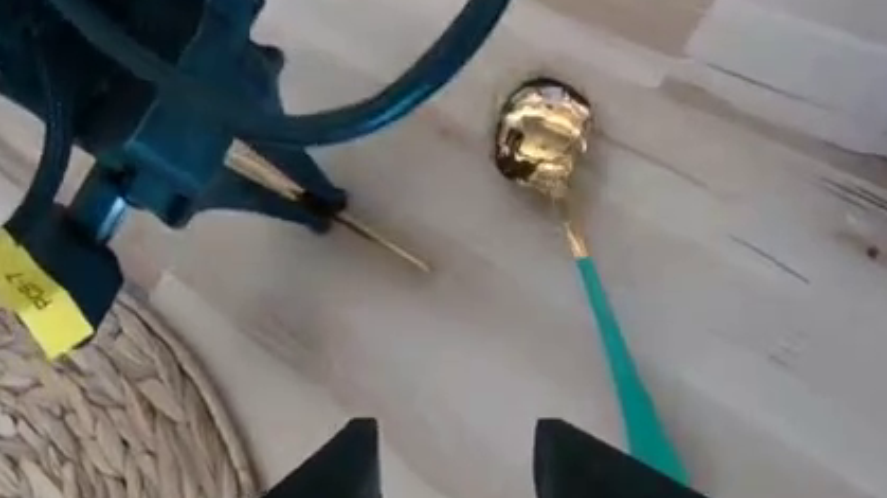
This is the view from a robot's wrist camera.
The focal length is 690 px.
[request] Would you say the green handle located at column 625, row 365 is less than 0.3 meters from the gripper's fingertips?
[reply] yes
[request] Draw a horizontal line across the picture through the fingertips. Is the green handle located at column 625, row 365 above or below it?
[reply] above
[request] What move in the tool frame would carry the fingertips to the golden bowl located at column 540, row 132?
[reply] 0.046 meters right / 0.035 meters up / 0.189 meters forward
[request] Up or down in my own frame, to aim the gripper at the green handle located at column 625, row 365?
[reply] down
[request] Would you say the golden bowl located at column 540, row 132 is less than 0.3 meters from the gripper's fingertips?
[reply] yes
